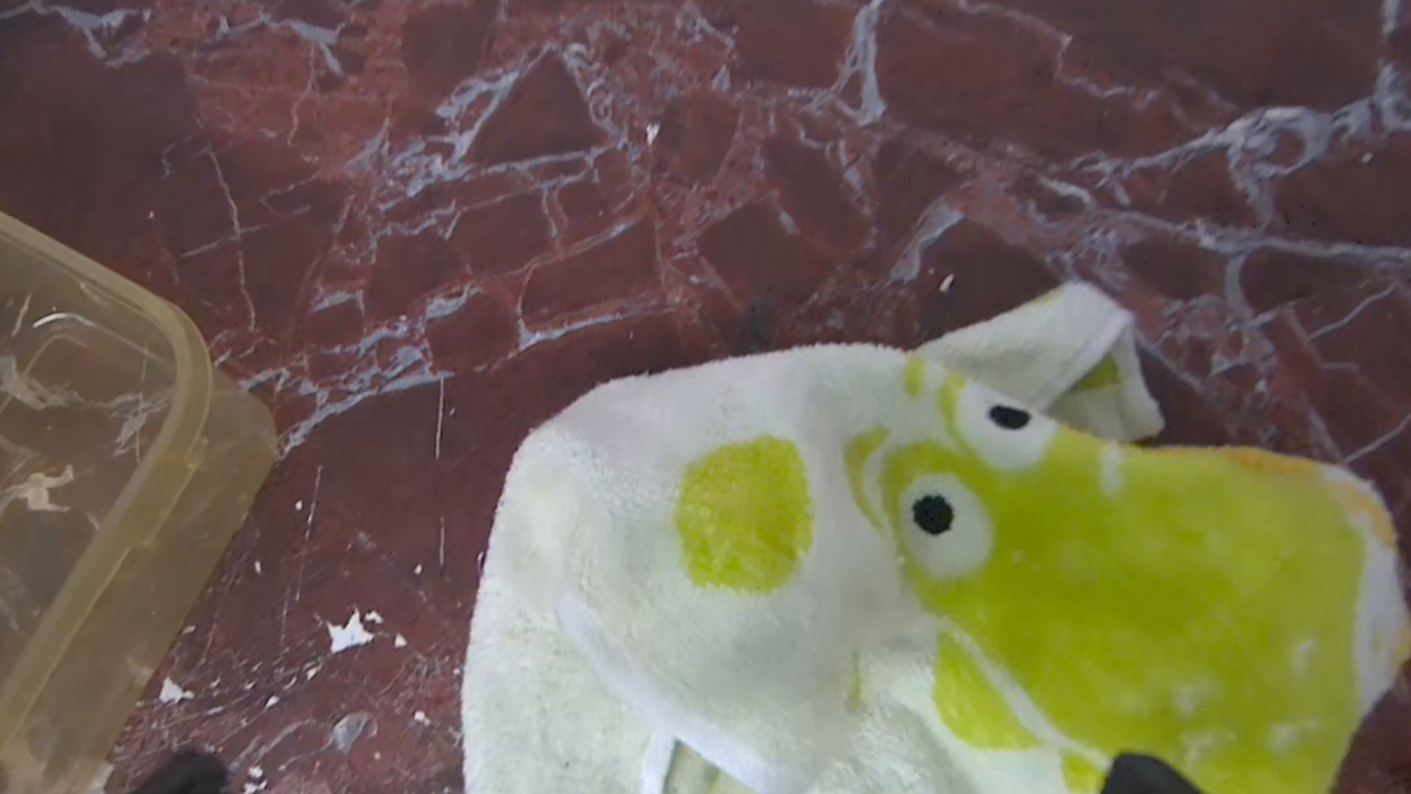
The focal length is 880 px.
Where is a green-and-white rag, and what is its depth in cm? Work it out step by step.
Location: (853, 592)
Opposite edges: (466, 676), (1392, 676)
Size in pixels = 1392 - 466 = 926 px
Actual size ≈ 20.2 cm
Depth = focal length × actual size / size in pixels = 880 × 20.2 / 926 = 19.2 cm
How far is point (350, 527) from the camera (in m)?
0.25
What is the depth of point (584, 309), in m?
0.27
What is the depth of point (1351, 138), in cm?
27.2
